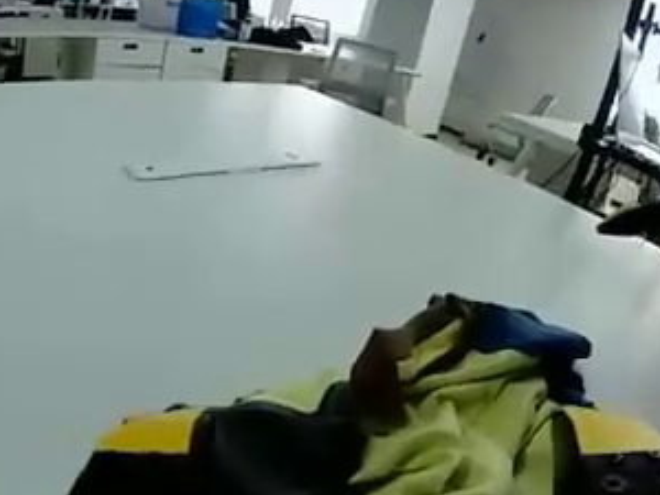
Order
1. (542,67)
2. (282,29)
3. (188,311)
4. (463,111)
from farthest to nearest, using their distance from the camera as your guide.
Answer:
(463,111)
(542,67)
(282,29)
(188,311)

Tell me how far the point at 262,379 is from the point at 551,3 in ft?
17.17

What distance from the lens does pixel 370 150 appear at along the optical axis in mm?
844

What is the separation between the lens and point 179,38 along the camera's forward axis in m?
2.26

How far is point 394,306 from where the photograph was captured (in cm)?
39.2

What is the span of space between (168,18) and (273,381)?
9.154ft

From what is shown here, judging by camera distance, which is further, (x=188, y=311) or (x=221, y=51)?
(x=221, y=51)

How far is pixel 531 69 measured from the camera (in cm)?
439.8

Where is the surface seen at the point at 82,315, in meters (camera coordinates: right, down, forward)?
(-0.174, 0.049, 0.289)

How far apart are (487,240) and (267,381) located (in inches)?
15.17

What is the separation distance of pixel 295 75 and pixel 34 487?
3.14 meters

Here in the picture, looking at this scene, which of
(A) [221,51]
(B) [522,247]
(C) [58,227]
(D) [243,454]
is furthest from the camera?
(A) [221,51]

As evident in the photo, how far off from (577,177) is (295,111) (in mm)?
743

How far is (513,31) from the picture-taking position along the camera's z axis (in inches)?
174.11

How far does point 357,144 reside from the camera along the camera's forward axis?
0.88m

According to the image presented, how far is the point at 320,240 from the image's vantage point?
47.2 centimetres

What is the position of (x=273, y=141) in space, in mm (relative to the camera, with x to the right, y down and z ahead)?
(-96, -177, 767)

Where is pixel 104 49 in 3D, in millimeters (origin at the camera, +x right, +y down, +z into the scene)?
(-1170, -970, 1998)

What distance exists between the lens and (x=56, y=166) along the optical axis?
1.610 ft

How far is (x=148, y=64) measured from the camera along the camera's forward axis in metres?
2.20

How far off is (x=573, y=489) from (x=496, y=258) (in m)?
0.47

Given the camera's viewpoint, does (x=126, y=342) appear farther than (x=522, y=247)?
No

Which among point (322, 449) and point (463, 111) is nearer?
point (322, 449)
